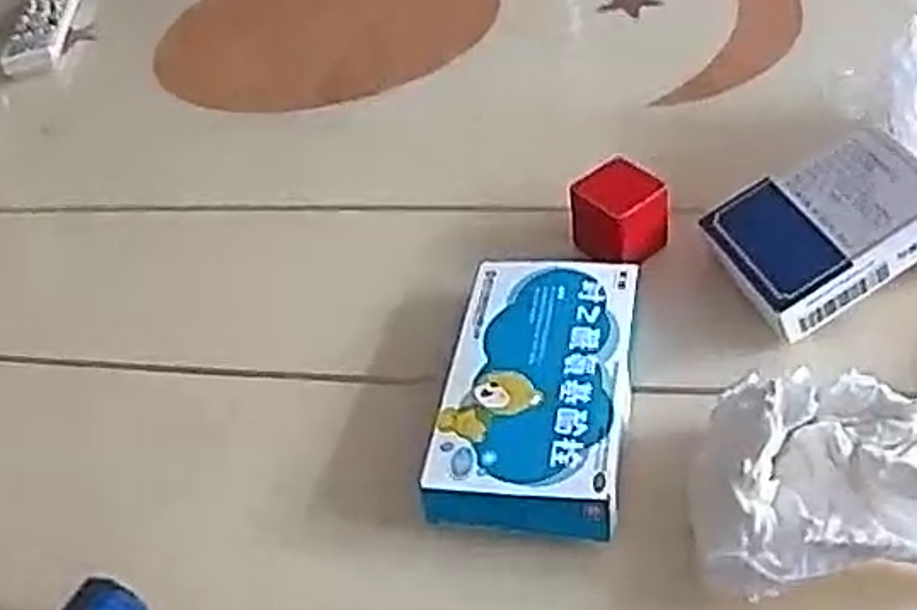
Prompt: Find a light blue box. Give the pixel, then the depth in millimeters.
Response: (536, 397), 345 millimeters

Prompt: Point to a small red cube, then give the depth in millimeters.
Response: (621, 207), 403 millimeters

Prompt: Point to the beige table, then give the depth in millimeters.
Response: (75, 428), 374 millimeters

